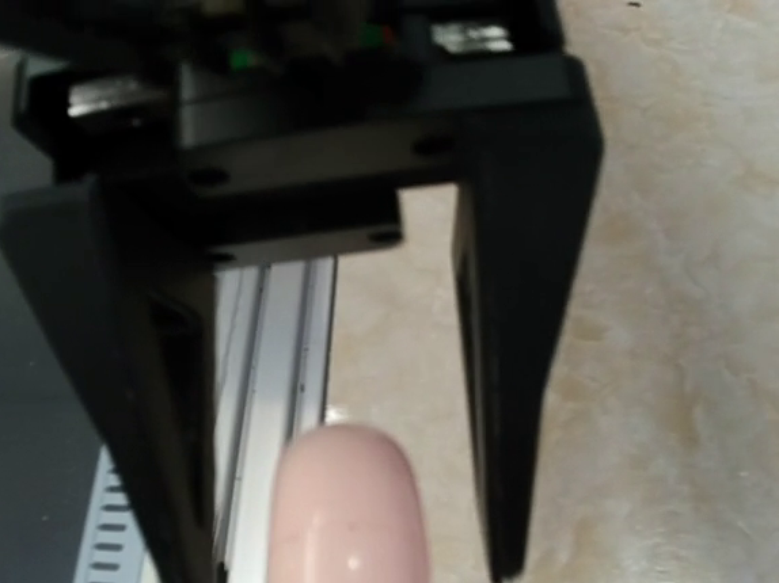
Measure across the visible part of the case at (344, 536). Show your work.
Physical span ≈ 2.1 cm
Opposite edges: (269, 536), (426, 536)
Apparent span = 426 - 269 = 157 px
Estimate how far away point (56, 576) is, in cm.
34.7
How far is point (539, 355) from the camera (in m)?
0.106
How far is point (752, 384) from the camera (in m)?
0.319
